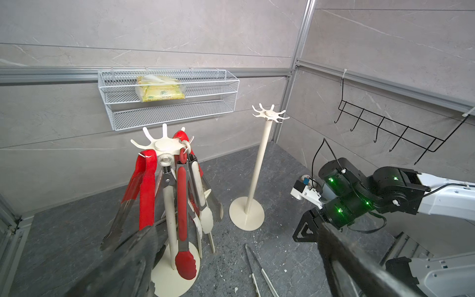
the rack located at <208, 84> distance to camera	61 cm
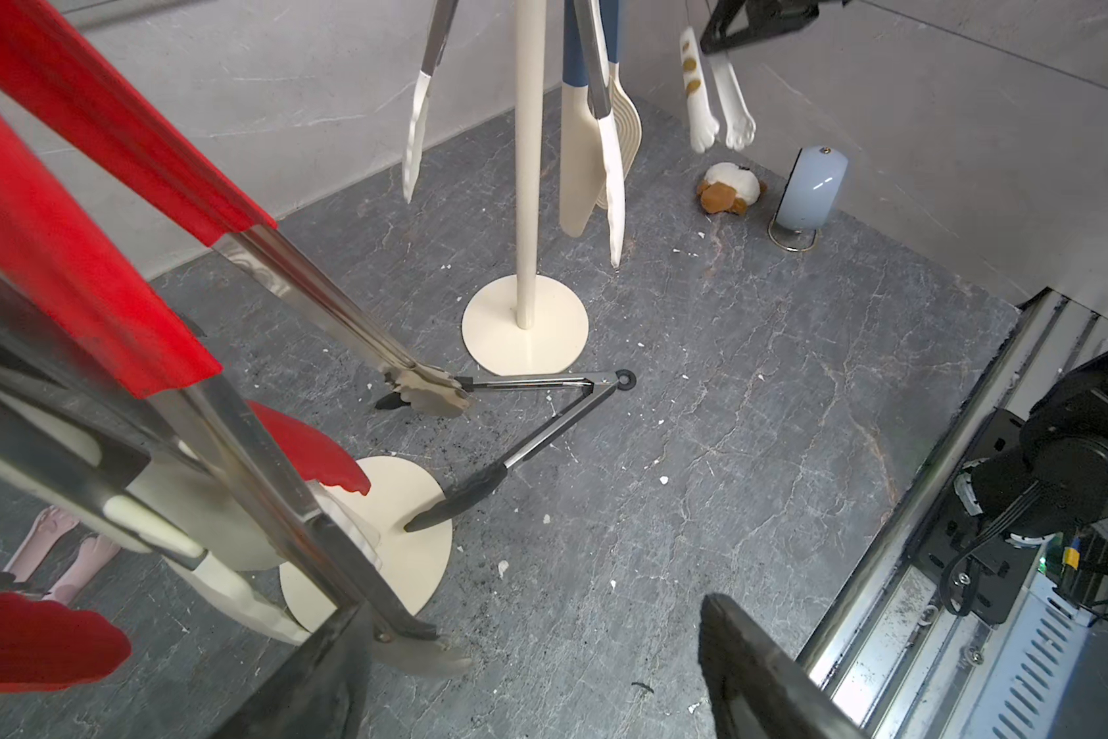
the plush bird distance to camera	58 cm
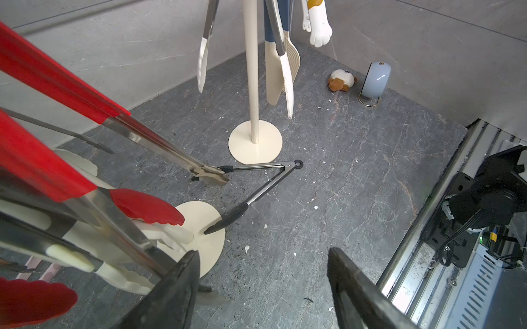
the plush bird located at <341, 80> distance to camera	57 cm
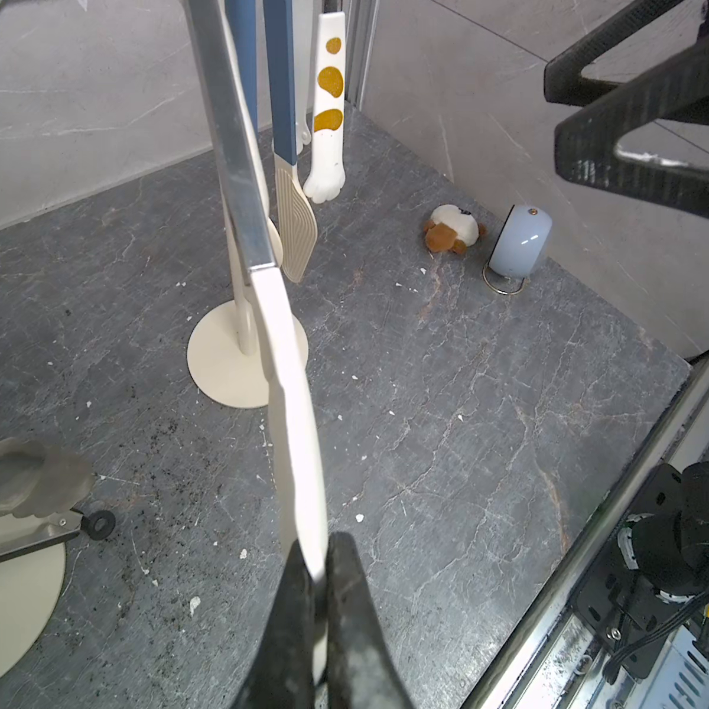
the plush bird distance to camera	57 cm
